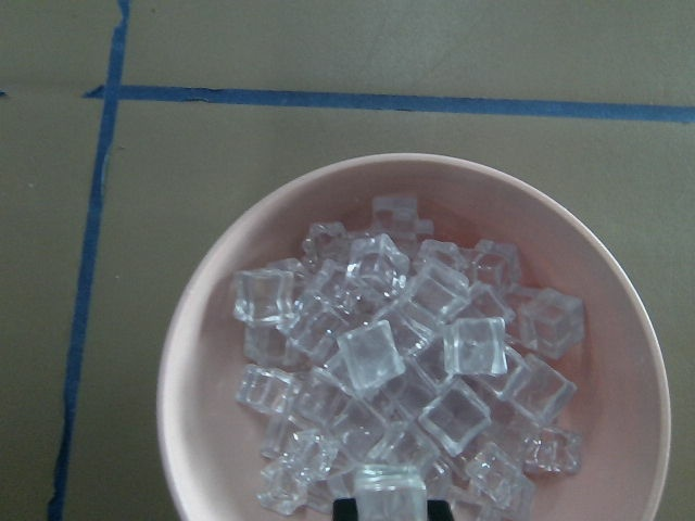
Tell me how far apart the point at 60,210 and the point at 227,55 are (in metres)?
0.147

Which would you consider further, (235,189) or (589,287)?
(235,189)

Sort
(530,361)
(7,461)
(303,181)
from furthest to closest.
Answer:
(7,461) → (530,361) → (303,181)

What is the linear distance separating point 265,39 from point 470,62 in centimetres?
13.5

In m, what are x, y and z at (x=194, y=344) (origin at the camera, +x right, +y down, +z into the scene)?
(-0.069, 0.038, 0.224)

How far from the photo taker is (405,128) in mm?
318

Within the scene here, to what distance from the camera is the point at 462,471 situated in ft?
0.783

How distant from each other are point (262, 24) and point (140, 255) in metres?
0.171

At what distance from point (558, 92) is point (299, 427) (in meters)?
0.254

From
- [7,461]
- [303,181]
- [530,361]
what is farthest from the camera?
[7,461]

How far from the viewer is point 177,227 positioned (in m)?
0.317

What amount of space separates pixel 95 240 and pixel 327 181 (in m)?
0.183

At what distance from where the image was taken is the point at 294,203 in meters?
0.225

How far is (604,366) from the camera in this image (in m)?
0.226

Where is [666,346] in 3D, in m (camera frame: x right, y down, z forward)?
(0.185, 0.051, 0.292)

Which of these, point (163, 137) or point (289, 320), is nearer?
point (289, 320)

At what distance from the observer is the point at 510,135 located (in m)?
0.314

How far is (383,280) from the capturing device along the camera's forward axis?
0.236 meters

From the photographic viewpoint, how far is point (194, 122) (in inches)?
12.83

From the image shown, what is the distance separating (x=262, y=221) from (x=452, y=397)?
0.118 meters

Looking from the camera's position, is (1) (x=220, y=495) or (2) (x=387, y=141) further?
(2) (x=387, y=141)

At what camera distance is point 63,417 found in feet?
1.001

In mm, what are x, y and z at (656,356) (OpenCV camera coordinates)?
(121, 38, 197)
